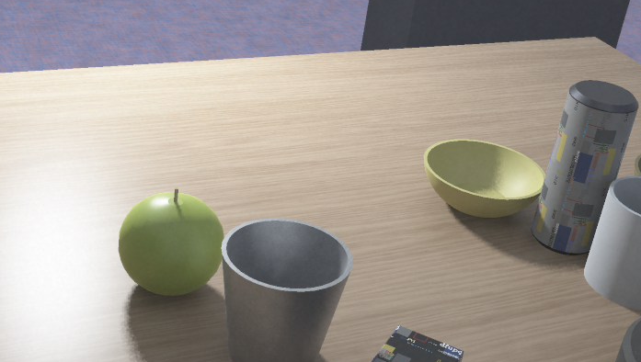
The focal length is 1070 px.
Does the camera see the cup at (279, 316) from a shorter distance than the can at (583, 164)?
Yes.
Does the camera see the bowl at (483, 177) from a shorter distance than the spot at pixel (296, 241)?
No.
Does the camera see the spot at pixel (347, 120) from a shorter distance than the spot at pixel (286, 331)?
No.
